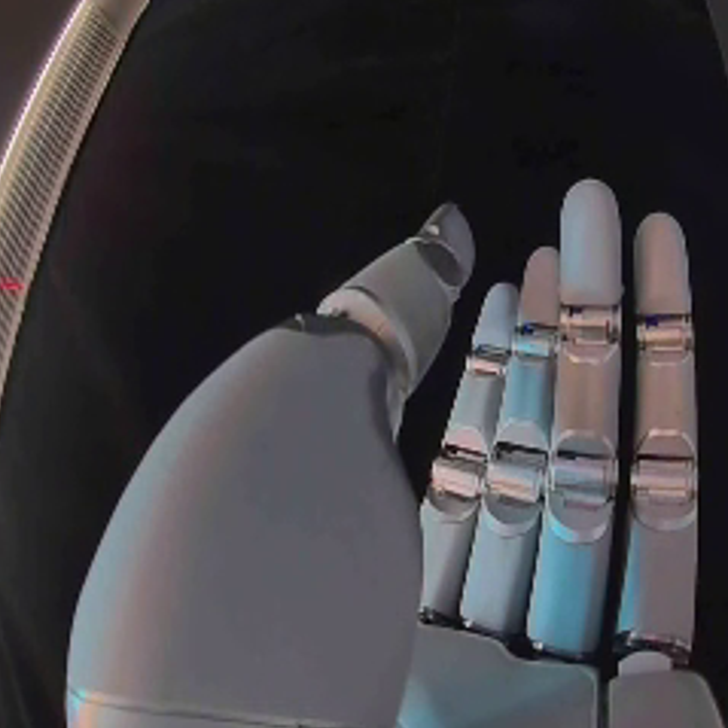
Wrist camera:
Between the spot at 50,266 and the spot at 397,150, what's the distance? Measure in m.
1.138 m.
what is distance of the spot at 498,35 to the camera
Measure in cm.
57.6 cm.
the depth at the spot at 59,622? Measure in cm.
71.2 cm.
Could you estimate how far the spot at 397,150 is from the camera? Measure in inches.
23.4 in.
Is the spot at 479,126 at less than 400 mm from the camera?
Nope.
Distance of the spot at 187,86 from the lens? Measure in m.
0.957 m.
